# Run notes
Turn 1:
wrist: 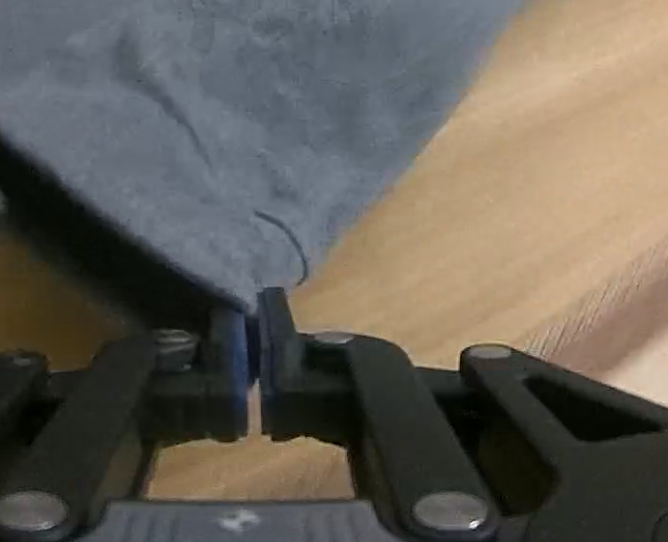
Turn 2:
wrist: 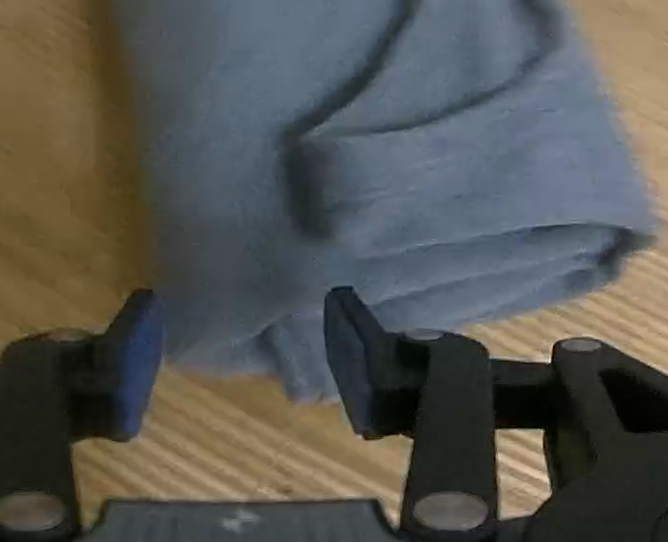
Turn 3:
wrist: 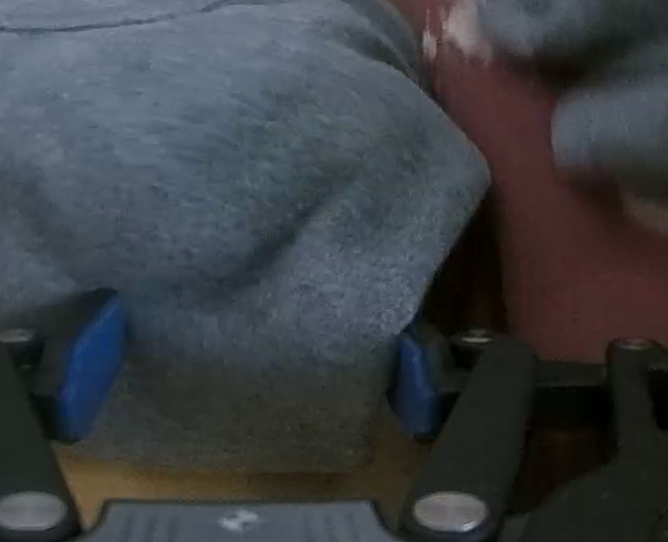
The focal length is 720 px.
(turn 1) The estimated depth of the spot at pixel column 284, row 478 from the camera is 17.7 cm.
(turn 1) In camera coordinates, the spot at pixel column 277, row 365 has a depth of 10.7 cm.
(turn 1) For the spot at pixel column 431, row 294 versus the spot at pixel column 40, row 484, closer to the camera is the spot at pixel column 40, row 484.
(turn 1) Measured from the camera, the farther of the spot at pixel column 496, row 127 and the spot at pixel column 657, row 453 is the spot at pixel column 496, row 127.
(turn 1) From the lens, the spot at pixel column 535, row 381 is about 9.1 cm away.
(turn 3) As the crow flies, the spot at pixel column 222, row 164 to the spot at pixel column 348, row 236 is 2.7 cm.
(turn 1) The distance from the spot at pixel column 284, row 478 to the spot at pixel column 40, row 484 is 12.0 cm.
